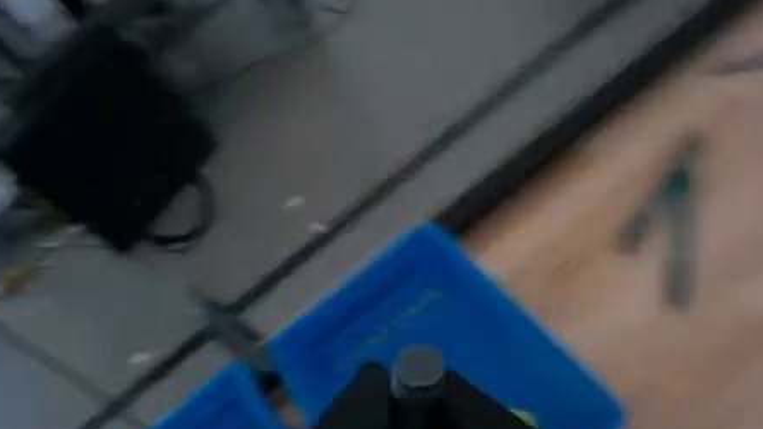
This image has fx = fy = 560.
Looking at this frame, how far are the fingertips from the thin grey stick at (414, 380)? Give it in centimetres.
About 2.2 centimetres from the thin grey stick at (414, 380).
